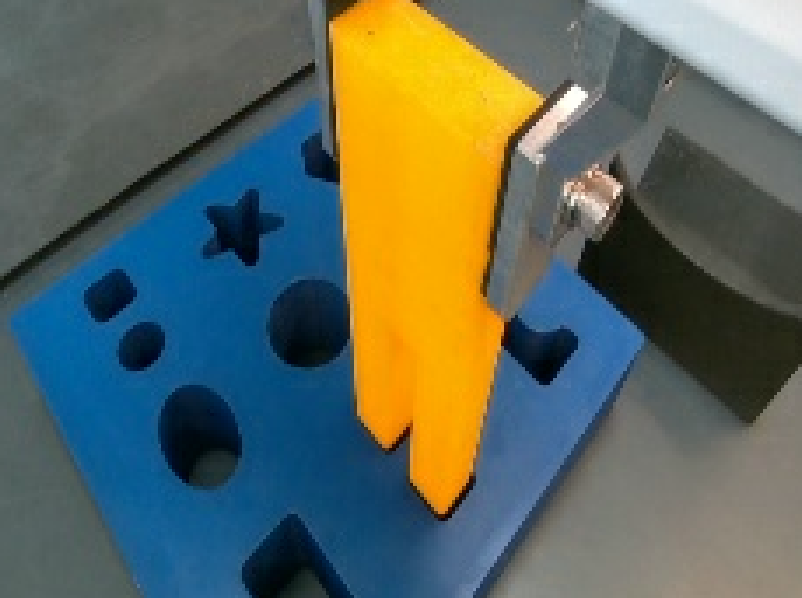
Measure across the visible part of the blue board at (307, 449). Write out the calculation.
Real size ≈ 23.8 cm
Edges: (58, 283), (495, 574)
Apparent size = √((495 - 58)² + (574 - 283)²) = 525 px
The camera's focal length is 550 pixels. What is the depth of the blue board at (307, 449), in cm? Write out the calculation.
Depth = focal length × real size / apparent size = 550 × 23.8 / 525 = 24.9 cm
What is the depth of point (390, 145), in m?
0.134
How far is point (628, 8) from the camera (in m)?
0.073
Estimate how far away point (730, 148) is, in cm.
41.5
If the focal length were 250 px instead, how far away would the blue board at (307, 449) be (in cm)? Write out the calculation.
Depth = focal length × real size / apparent size = 250 × 23.8 / 525 = 11.3 cm
